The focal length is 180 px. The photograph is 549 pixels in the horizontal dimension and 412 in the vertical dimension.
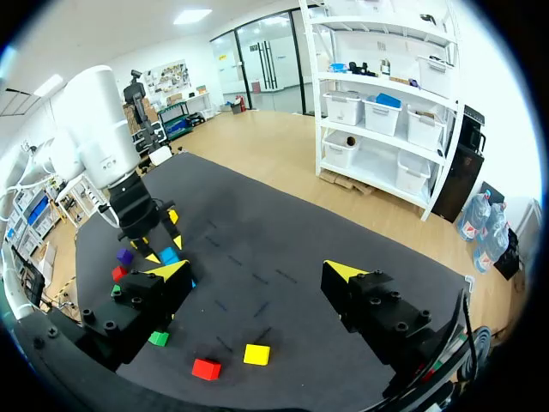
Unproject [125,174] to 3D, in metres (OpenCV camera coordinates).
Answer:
(-0.205, -0.037, 0.215)

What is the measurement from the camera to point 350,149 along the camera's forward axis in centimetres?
130.1

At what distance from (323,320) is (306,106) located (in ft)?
12.20

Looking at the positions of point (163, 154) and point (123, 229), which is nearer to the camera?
point (123, 229)

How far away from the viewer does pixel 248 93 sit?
387.4 centimetres

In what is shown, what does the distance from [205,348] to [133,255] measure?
0.31 metres

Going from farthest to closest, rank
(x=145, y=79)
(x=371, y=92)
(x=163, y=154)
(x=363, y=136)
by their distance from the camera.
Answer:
(x=145, y=79) > (x=163, y=154) > (x=363, y=136) > (x=371, y=92)

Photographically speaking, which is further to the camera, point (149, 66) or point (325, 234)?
point (149, 66)

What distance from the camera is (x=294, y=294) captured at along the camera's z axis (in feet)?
0.88

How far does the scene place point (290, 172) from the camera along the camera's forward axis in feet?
6.12

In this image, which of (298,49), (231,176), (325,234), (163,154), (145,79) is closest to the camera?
(325,234)

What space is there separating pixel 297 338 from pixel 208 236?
0.28 metres

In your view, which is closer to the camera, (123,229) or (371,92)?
(123,229)

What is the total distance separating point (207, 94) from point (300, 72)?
2.49 m

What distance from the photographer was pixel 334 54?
3.963 feet

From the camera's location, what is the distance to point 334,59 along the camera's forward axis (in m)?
1.25

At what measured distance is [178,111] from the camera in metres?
3.61

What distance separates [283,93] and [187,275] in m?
4.04

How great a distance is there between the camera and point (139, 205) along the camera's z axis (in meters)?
0.23

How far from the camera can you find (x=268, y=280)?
29.8 cm

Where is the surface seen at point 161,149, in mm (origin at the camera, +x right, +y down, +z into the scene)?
(-1363, -673, 2132)

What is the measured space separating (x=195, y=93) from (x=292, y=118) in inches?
100.87

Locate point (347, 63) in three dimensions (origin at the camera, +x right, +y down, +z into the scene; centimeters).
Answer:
(81.2, -129.0, 120.7)
